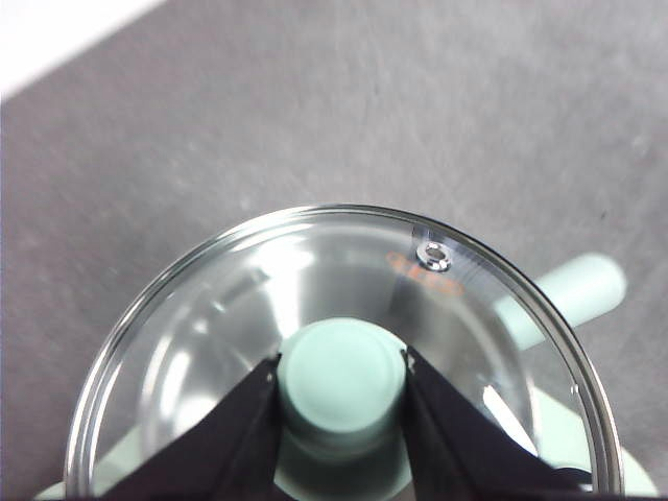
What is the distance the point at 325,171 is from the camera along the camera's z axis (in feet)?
1.415

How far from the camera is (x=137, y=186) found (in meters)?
0.419

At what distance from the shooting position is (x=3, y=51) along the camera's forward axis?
449mm

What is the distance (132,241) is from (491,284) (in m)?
0.316

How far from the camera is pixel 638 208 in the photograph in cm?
41.7

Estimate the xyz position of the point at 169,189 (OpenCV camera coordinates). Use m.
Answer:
(-0.151, -0.054, 0.417)

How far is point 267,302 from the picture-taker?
16.4cm

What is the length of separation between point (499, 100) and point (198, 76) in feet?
1.012

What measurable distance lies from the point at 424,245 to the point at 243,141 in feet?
1.040

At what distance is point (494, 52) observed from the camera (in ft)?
1.711

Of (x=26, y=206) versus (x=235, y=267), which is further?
(x=26, y=206)

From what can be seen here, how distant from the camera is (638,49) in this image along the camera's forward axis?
528 mm

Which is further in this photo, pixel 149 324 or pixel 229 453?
pixel 149 324

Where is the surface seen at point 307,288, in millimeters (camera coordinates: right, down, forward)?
(-12, 13, 167)

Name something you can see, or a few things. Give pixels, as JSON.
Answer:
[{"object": "glass lid", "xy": [199, 325]}]

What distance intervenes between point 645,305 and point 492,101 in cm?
23.9

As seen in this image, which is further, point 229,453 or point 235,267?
point 235,267

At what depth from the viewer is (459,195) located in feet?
1.383
